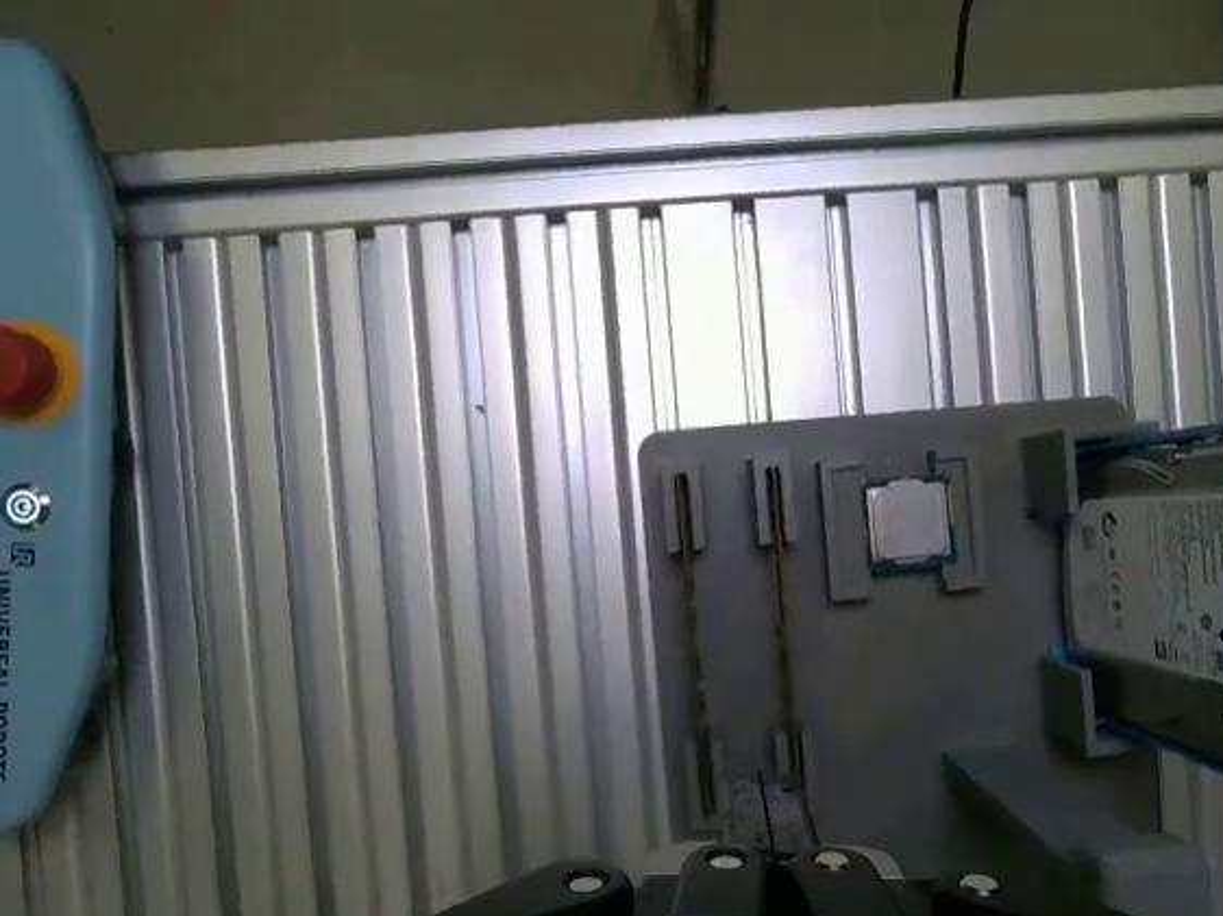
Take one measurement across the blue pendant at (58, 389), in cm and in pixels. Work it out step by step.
Physical size ≈ 26.5 cm
Edge pixels: (58, 72), (58, 782)
Size in the image = 782 − 72 = 710 px
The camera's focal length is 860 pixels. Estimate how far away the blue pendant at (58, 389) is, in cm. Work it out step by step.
Depth = focal length × physical size ÷ size in the image = 860 × 26.5 ÷ 710 = 32.1 cm
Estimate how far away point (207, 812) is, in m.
0.355
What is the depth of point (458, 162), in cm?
35.6
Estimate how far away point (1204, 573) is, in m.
0.264
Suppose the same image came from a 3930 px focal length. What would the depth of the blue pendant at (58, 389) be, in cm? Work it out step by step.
Depth = focal length × physical size ÷ size in the image = 3930 × 26.5 ÷ 710 = 146.7 cm
